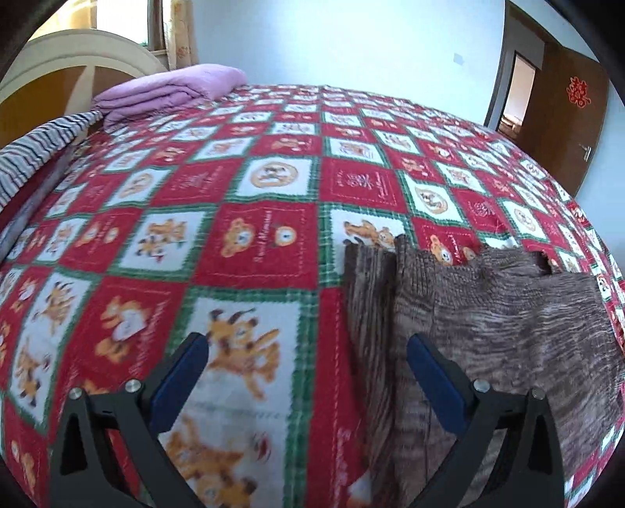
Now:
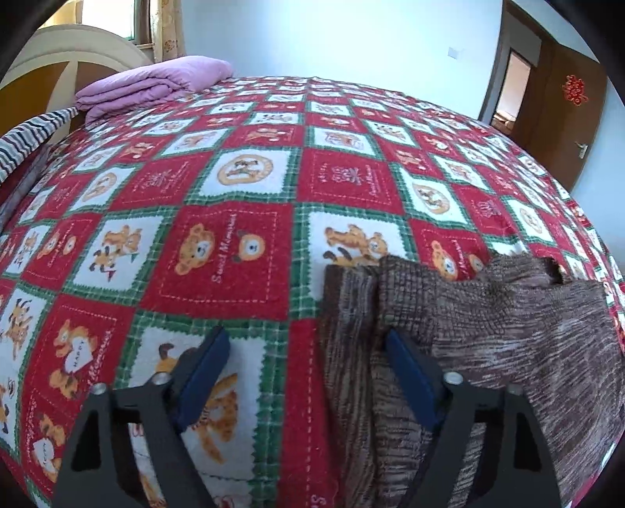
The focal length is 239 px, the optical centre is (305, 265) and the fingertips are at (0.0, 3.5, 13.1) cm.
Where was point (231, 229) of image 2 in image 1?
[268, 222]
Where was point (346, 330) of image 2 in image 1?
[362, 289]
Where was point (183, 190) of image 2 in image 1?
[221, 190]
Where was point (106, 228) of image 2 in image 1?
[149, 220]
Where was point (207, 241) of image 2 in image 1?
[247, 232]
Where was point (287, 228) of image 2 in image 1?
[313, 221]
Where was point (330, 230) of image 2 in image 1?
[348, 223]
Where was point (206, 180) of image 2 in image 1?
[241, 183]
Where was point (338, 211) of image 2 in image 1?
[353, 209]
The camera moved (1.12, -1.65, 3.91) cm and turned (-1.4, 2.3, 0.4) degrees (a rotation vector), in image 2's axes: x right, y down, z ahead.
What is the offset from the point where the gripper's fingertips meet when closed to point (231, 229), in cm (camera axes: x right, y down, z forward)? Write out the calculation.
Match in image 1: (268, 222)
Lens distortion: too large to triangulate
Depth ≈ 16.1 cm
Right of the camera ≈ -5.2 cm
Down from the camera ≈ -2.5 cm
From the fingertips = (right, down, depth) − fingertips = (-5.2, -2.5, 16.1) − (0.0, 3.5, 13.1) = (-5.2, -6.0, 3.0) cm
Between the fingers? no
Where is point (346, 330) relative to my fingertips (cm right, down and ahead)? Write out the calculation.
Match in image 1: (362, 289)
Lens distortion: small
Without the rotation = (362, 289) rotated by (1.4, -2.3, -0.4) degrees = (352, 283)
Parallax in y = 283 − 330 = -47 px
Pixels from centre = 283 − 265 = 18 px
Depth = (focal length × move down − pixels from centre × move ahead) ÷ parallax = (239 × (-1.65) − 18 × 3.91) ÷ (-47) = (-394.35 − 70.38) ÷ (-47) = -464.73 ÷ (-47) = 9.9 cm
Right of the camera = (x − centre x) × depth ÷ focal length = (346 − 305) × 9.9 ÷ 239 = 1.7 cm
Down from the camera = (y − centre y) × depth ÷ focal length = (330 − 265) × 9.9 ÷ 239 = 2.7 cm
From the fingertips = (right, down, depth) − fingertips = (1.7, 2.7, 9.9) − (0.0, 3.5, 13.1) = (1.7, -0.8, -3.2) cm
Between the fingers? maybe
